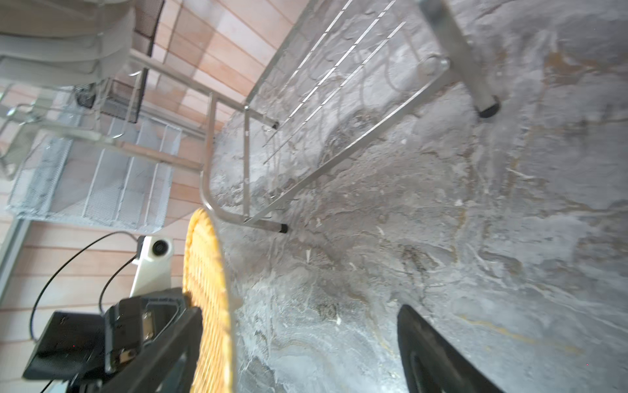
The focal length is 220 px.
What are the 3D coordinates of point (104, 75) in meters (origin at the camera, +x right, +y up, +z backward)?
(-0.180, 0.102, -0.203)

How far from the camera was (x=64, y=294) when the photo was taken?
1.915 feet

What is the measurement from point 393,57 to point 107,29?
302 mm

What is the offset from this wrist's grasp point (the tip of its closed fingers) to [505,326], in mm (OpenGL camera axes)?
(153, -41, -66)

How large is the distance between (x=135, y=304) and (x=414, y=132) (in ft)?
1.23

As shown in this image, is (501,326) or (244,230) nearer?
(501,326)

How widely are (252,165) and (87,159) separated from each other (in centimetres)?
47.9

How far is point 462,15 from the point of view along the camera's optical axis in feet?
0.75

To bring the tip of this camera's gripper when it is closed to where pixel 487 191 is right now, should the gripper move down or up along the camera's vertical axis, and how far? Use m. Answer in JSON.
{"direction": "up", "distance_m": 0.051}

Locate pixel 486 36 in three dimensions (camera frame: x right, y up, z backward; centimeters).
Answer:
(17.8, 13.8, -20.8)

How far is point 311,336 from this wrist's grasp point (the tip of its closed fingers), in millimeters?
244

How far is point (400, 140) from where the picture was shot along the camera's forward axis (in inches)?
10.02

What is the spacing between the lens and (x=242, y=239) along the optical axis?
0.52 m

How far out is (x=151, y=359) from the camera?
2.41 inches

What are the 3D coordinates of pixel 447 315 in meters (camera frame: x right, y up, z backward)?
(0.128, -0.099, -0.188)

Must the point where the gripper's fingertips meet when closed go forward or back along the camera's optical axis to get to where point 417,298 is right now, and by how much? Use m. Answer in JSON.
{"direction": "forward", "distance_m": 0.114}

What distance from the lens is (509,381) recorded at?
154 millimetres

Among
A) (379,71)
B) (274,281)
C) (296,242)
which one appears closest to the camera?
(379,71)

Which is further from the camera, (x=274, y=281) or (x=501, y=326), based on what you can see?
(x=274, y=281)

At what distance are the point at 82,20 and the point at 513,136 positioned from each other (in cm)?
33.8

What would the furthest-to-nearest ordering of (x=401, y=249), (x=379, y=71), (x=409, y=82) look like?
1. (x=379, y=71)
2. (x=409, y=82)
3. (x=401, y=249)

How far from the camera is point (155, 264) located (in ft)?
0.99

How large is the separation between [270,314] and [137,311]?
0.19m

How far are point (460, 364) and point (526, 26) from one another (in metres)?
0.26

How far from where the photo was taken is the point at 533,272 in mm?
155

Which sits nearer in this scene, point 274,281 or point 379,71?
point 379,71

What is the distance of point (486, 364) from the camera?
16.4 cm
